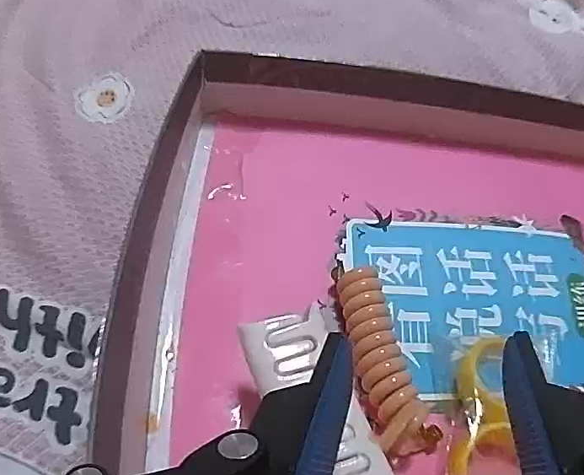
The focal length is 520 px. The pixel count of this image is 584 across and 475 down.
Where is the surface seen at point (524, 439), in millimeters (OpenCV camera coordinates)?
(42, 39, 86)

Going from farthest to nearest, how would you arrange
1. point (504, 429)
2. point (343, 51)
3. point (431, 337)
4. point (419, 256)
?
point (343, 51) → point (419, 256) → point (431, 337) → point (504, 429)

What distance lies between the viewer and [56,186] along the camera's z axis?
0.22m

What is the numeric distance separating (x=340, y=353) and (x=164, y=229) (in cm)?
11.8

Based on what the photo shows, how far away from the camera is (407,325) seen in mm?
202

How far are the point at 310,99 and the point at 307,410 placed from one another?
19.3 centimetres

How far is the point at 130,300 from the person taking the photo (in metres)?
0.17

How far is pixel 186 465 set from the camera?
0.257 feet

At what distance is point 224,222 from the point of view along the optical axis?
0.23 m

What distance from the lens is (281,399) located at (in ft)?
0.32

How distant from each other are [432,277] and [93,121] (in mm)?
183

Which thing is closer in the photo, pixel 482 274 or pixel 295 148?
pixel 482 274

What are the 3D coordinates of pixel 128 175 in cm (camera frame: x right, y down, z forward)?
(-7.7, -2.7, 23.2)

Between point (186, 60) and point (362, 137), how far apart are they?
112mm

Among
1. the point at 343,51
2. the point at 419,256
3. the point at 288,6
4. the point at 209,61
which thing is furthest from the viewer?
the point at 288,6

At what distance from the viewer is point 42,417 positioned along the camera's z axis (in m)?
0.17

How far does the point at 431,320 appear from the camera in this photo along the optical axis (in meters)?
0.20

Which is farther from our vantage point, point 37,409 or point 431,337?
point 431,337

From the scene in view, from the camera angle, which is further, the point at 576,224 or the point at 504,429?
the point at 576,224

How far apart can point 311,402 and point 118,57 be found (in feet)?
0.82

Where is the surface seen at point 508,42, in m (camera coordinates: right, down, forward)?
(0.151, -0.142, 0.332)

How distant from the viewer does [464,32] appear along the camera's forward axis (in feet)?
1.08

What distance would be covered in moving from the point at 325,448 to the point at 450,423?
10.7cm
